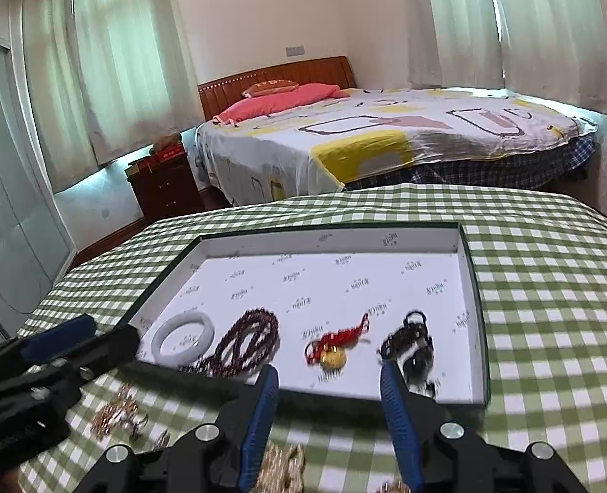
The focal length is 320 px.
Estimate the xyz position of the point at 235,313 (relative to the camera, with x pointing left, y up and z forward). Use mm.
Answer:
(69, -65, 302)

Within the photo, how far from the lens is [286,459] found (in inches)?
6.25

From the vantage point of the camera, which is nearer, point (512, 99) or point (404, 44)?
point (512, 99)

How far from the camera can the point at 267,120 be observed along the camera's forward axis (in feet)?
5.029

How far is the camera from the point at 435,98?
4.320ft

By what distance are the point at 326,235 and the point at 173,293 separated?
0.644 feet

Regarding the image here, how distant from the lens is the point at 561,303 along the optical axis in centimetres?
21.0

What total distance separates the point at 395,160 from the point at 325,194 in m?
0.170

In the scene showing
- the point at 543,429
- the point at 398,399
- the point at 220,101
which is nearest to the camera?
the point at 398,399

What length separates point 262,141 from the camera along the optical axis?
80.5cm

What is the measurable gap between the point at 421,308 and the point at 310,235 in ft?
0.516

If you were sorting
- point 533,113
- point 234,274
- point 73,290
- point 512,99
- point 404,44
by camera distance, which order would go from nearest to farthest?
point 234,274 < point 73,290 < point 533,113 < point 512,99 < point 404,44

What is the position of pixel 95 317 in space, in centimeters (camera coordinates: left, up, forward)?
(30.2, -8.8, 37.0)

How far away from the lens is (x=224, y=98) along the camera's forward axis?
2.284 m

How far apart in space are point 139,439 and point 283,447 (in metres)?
0.125

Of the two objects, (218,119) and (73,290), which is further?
(218,119)

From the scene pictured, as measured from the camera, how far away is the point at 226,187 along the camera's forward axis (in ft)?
5.094

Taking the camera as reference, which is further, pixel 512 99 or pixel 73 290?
pixel 512 99

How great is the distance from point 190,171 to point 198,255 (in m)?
1.913

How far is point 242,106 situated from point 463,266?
213.7cm

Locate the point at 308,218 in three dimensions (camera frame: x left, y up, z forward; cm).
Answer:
(-0.6, 4.0, 44.1)

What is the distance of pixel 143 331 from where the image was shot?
1.000ft

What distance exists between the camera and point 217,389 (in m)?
0.201
